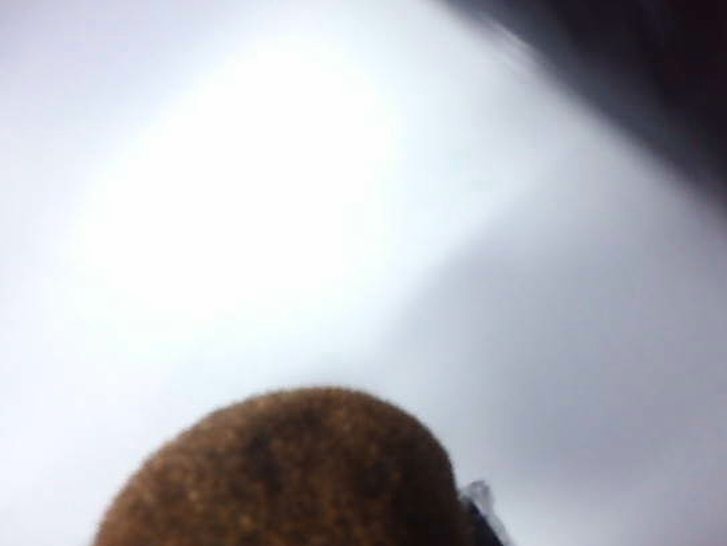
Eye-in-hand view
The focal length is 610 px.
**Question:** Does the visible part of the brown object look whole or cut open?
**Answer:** whole

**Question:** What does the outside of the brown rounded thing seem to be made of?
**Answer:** short, fuzzy fibres

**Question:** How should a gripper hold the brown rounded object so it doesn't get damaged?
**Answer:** gently, without squeezing hard

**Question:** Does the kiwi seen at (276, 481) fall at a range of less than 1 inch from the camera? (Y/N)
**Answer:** N

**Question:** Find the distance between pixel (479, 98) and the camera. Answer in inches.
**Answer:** 7.4 inches

